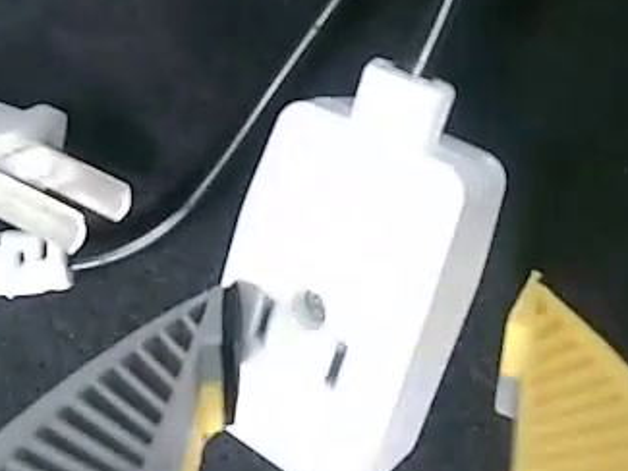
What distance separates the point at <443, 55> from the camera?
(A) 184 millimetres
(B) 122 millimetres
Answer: B
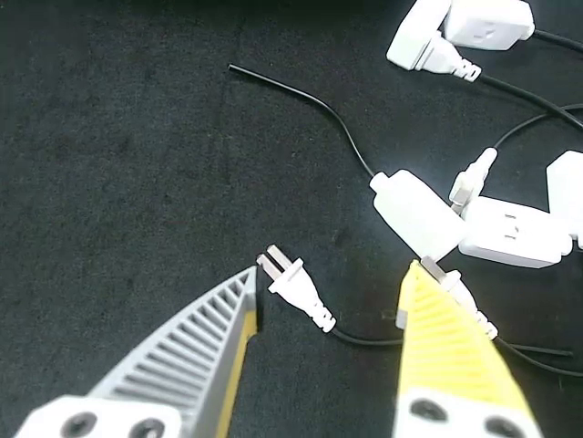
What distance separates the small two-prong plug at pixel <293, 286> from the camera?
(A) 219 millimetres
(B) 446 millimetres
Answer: A
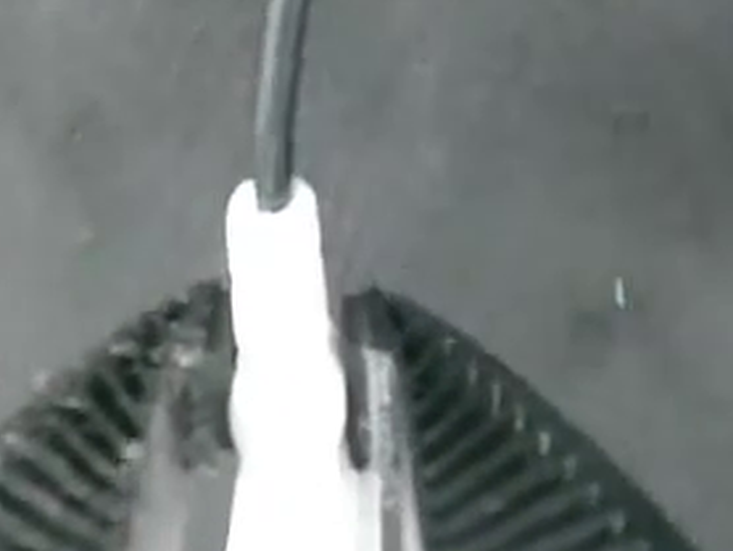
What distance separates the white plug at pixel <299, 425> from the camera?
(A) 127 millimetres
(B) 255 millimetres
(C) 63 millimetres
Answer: A
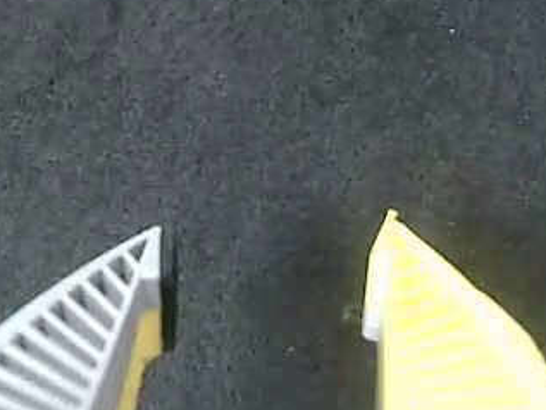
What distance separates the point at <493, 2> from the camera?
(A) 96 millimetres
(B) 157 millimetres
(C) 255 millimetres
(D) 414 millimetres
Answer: B
